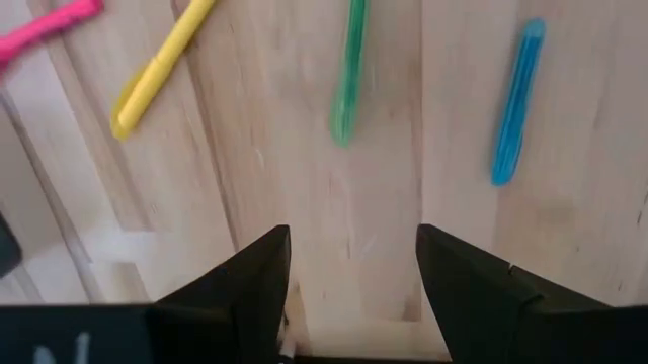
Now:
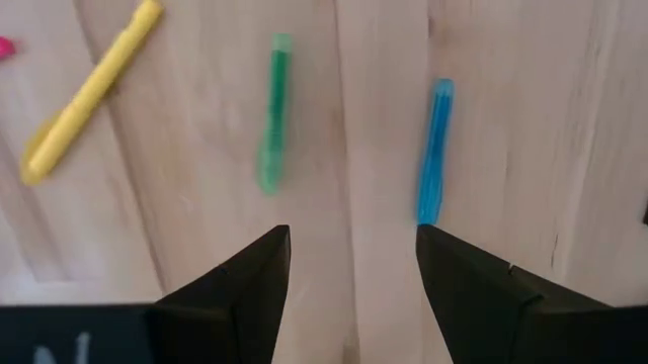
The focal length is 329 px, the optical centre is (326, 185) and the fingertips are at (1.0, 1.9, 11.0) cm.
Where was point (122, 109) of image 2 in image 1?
[200, 62]
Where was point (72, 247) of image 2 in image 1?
[153, 199]
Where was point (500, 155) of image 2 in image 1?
[591, 102]
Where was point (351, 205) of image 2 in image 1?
[424, 157]
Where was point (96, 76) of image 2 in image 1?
[178, 29]
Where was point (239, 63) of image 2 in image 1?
[316, 11]
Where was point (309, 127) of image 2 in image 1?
[385, 77]
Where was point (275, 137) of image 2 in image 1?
[350, 89]
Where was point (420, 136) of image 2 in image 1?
[502, 82]
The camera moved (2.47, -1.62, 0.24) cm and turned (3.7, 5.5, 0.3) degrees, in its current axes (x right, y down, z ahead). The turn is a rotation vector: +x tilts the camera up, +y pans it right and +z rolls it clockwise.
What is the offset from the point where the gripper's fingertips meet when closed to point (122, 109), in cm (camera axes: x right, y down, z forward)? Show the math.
Match in image 1: (200, 62)
Lens distortion: small
Without the rotation = (200, 62) rotated by (-3.7, -5.5, -0.3) degrees = (165, 82)
Disparity in x = 165 − 122 = 43 px
Pixels from centre = 165 − 326 = -161 px
Depth = (focal length × move right − pixels from centre × move ahead) / disparity = (329 × 2.47 − (-161) × 0.24) / 43 = (812.63 − (-38.64)) / 43 = 851.27 / 43 = 19.8 cm
Right of the camera ≈ -12.5 cm
Down from the camera ≈ -4.6 cm
From the fingertips = (right, down, depth) − fingertips = (-12.5, -4.6, 19.8) − (1.0, 1.9, 11.0) = (-13.5, -6.5, 8.8) cm
Between the fingers? no
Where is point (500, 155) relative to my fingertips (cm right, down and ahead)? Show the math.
Match in image 1: (591, 102)
Lens distortion: small
Without the rotation = (591, 102) rotated by (-3.7, -5.5, -0.3) degrees = (539, 128)
Disparity in x = 539 − 500 = 39 px
Pixels from centre = 539 − 326 = 213 px
Depth = (focal length × move right − pixels from centre × move ahead) / disparity = (329 × 2.47 − 213 × 0.24) / 39 = (812.63 − 51.12) / 39 = 761.51 / 39 = 19.5 cm
Right of the camera = (x − centre x) × depth / focal length = (500 − 326) × 19.5 / 329 = 10.3 cm
Down from the camera = (y − centre y) × depth / focal length = (155 − 185) × 19.5 / 329 = -1.8 cm
From the fingertips = (right, down, depth) − fingertips = (10.3, -1.8, 19.5) − (1.0, 1.9, 11.0) = (9.3, -3.7, 8.5) cm
Between the fingers? no
